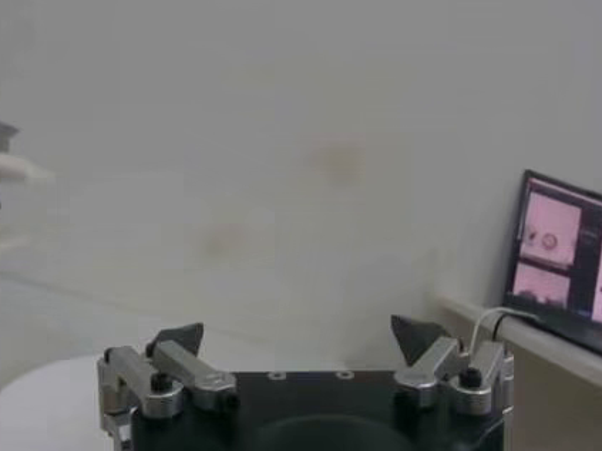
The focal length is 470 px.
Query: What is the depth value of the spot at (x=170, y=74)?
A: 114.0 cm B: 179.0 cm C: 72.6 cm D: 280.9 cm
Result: C
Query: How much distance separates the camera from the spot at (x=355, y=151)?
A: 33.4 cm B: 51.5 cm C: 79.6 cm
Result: C
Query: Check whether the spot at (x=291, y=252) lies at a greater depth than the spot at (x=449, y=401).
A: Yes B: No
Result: A
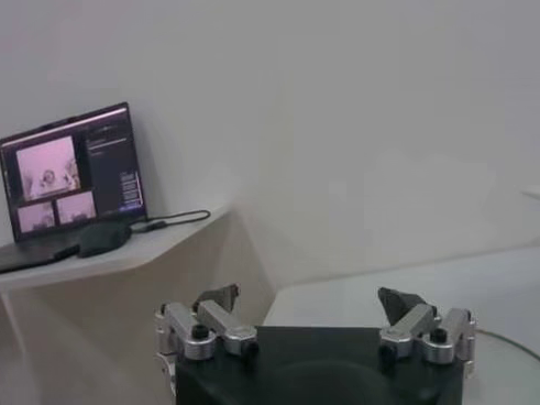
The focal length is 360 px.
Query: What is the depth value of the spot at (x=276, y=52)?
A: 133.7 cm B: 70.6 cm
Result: B
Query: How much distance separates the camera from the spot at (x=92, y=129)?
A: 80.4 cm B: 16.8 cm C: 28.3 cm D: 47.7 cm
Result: A
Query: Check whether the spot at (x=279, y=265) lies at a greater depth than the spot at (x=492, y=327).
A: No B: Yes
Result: B
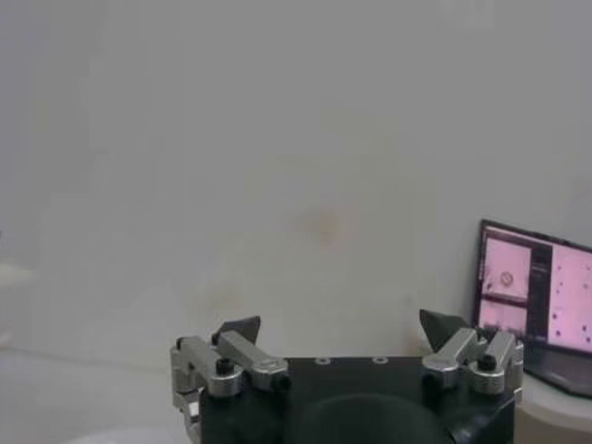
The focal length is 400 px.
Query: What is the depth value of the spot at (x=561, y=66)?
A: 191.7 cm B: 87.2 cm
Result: B
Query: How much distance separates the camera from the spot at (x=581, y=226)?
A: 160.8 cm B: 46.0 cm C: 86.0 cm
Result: C
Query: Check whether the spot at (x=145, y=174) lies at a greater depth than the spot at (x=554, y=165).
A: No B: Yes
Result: A
